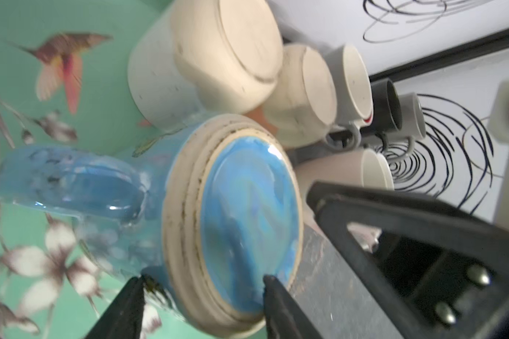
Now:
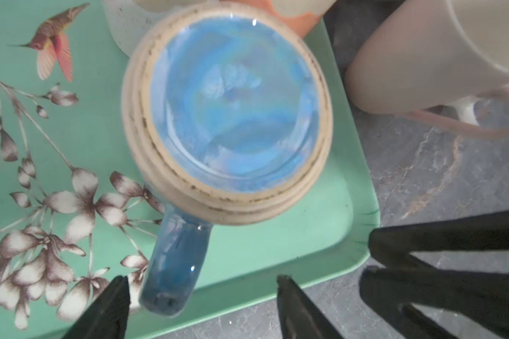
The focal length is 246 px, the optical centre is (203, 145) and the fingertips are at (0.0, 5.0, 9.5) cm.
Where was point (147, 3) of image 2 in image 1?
[208, 101]
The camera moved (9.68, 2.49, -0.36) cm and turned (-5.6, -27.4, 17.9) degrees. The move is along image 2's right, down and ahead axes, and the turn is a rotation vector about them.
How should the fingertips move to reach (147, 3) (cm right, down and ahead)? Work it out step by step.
Match in image 1: (208, 101)
Lens distortion: small
Corrected for the turn = (208, 101) rotated by (5.6, 27.4, -17.9) degrees = (315, 49)
Disparity in x = 315 − 147 = 168 px
Pixels from centre = 315 − 203 = 112 px
Depth = (focal length × move right − pixels from centre × move ahead) ÷ disparity = (246 × 9.68 − 112 × (-0.36)) ÷ 168 = (2381.28 − (-40.32)) ÷ 168 = 2421.6 ÷ 168 = 14.4 cm
Right of the camera ≈ -3.3 cm
Down from the camera ≈ -7.8 cm
From the fingertips = (right, down, depth) − fingertips = (-3.3, -7.8, 14.4) − (0.0, 5.0, 9.5) = (-3.3, -12.8, 4.9) cm
If I closed now, would that point be between the fingertips? no
